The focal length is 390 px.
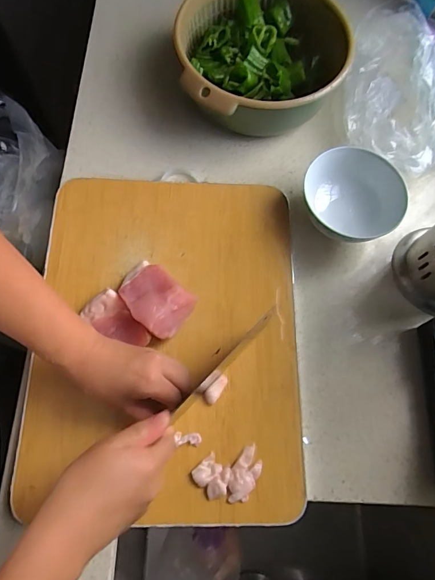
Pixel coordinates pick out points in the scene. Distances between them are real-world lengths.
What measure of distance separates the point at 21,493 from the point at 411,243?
0.54 m

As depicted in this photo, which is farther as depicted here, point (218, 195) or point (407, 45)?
point (407, 45)

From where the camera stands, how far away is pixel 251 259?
0.48m

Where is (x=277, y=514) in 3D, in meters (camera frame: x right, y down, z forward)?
(0.060, 0.227, 0.392)

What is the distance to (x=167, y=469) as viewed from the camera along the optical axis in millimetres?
399

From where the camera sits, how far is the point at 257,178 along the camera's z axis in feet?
1.78

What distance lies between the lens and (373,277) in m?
0.50

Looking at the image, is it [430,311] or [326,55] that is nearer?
[430,311]

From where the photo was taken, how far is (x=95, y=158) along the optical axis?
53.4 centimetres

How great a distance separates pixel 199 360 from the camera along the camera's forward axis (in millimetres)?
437

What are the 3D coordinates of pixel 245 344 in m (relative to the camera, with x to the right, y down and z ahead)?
(0.032, 0.062, 0.446)

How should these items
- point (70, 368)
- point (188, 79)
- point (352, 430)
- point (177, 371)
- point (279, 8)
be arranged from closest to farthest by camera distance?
1. point (70, 368)
2. point (177, 371)
3. point (352, 430)
4. point (188, 79)
5. point (279, 8)

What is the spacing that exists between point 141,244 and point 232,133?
21.5cm

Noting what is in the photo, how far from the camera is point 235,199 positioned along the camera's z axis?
49.8cm

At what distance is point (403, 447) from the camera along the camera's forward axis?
0.43 m

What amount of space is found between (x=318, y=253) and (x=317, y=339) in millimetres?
113

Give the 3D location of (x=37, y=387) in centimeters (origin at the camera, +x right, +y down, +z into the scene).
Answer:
(-19.3, 10.4, 41.5)

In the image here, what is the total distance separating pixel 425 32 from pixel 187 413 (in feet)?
1.83

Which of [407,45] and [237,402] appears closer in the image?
[237,402]

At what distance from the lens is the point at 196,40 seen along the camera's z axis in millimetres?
568

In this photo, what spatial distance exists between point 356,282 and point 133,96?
41.7 centimetres

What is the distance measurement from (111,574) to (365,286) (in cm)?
42.3

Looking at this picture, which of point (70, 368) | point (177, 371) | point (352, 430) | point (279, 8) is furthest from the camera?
point (279, 8)
